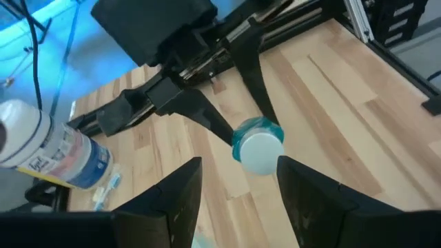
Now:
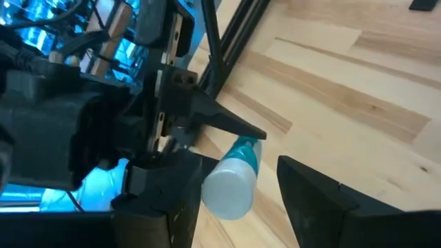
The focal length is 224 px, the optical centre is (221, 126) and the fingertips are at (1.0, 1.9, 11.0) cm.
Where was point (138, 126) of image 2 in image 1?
[206, 49]
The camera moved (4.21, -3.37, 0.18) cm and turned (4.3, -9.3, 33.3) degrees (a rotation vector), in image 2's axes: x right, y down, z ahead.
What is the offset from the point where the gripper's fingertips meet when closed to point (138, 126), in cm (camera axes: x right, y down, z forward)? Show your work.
Match in image 1: (206, 49)
Lens distortion: small
Without the rotation = (206, 49) rotated by (-4.3, 9.3, -33.3) degrees = (206, 77)
Parallax in x = 206 - 138 = 68 px
Pixels from centre = 206 - 221 = -15 px
Depth = (focal length × move right - pixels from centre × move ahead) / parallax = (224 × 4.21 - (-15) × 0.18) / 68 = (943.04 - (-2.7)) / 68 = 945.74 / 68 = 13.9 cm
Right of the camera = (x - centre x) × depth / focal length = (138 - 221) × 13.9 / 224 = -5.2 cm
Down from the camera = (y - centre y) × depth / focal length = (126 - 126) × 13.9 / 224 = 0.0 cm
From the fingertips = (right, down, depth) - fingertips = (-5.2, 0.0, 13.9) - (1.0, 1.9, 11.0) = (-6.2, -1.9, 2.9) cm
If I closed now, would that point be between the fingertips? no
